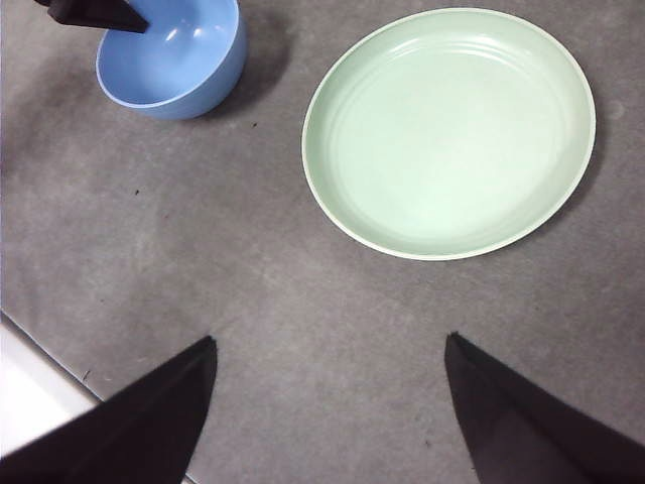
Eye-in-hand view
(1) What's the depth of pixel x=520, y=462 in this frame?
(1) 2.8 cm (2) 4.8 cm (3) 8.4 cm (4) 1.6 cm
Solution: (3) 8.4 cm
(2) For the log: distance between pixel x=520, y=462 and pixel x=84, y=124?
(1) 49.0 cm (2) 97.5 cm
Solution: (1) 49.0 cm
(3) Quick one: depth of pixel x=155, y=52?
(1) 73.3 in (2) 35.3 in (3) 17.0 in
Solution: (3) 17.0 in
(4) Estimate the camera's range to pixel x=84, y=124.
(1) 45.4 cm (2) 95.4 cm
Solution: (1) 45.4 cm
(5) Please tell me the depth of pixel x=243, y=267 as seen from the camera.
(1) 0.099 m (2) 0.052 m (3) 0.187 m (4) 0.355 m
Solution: (4) 0.355 m
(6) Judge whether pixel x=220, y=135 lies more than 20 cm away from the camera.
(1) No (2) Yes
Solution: (2) Yes
